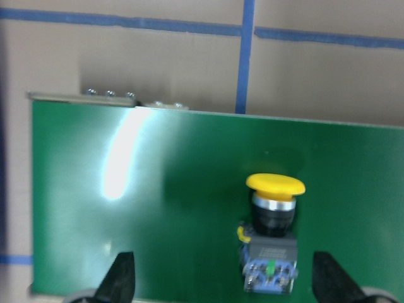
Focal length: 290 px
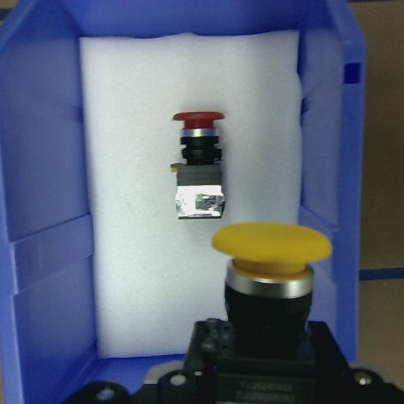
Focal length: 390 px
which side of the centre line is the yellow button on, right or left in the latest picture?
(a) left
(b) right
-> (b) right
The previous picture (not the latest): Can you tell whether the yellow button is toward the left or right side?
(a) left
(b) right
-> (b) right
